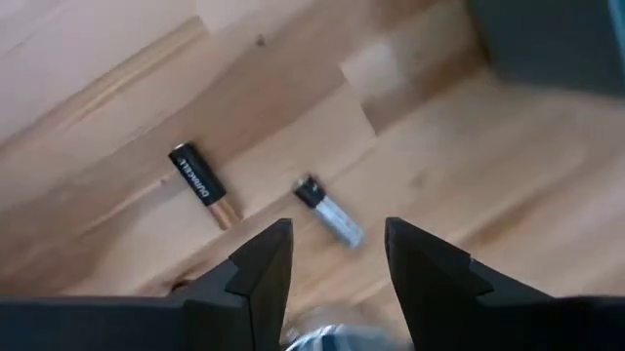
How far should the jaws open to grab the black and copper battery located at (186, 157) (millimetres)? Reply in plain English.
Just about 14 millimeters.
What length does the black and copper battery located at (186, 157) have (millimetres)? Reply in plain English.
Maybe 55 millimeters.
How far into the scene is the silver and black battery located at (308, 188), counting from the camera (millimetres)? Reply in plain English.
179 millimeters or so.
